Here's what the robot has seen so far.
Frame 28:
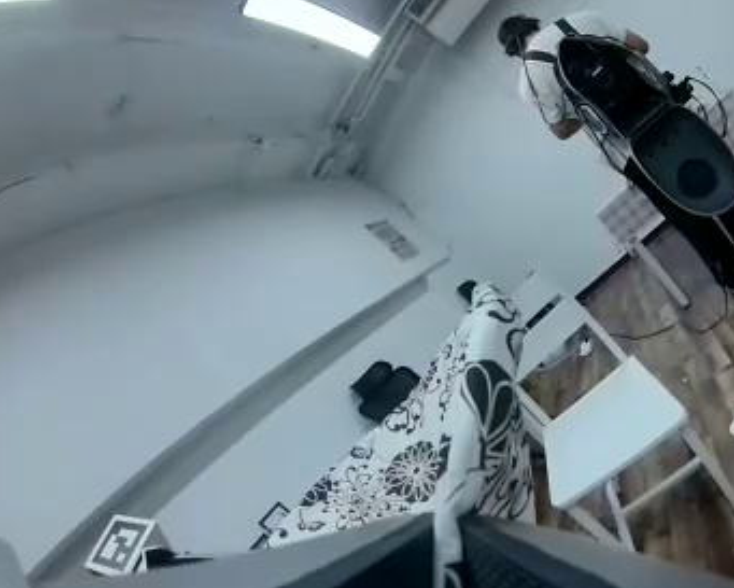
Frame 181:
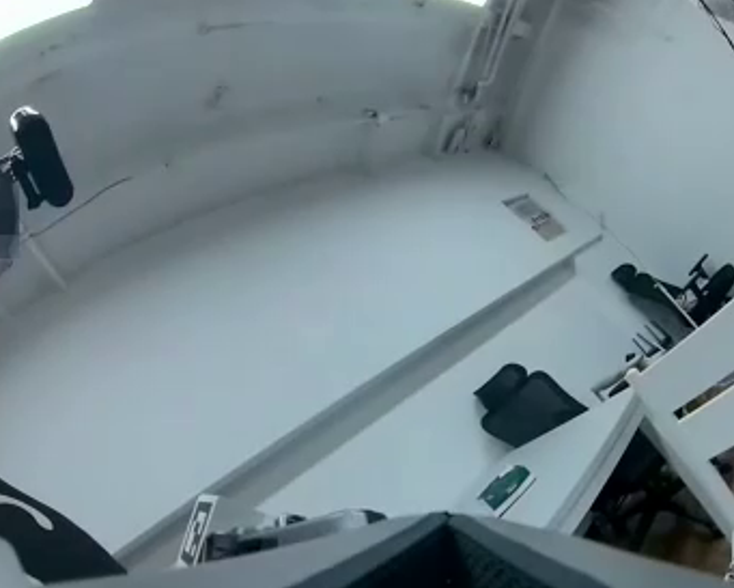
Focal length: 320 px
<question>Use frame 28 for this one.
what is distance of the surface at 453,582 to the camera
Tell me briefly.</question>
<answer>I'd say 7.4 cm.</answer>
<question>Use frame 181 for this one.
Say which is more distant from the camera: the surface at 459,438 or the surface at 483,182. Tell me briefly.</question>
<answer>It's the surface at 483,182.</answer>
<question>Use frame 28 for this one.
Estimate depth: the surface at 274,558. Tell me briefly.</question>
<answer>Looks like 6.6 cm.</answer>
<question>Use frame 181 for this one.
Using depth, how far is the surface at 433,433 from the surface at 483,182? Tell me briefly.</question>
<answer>It's about 222.4 cm.</answer>
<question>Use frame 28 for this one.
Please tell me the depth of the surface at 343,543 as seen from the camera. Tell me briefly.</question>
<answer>Depth: 7.3 cm.</answer>
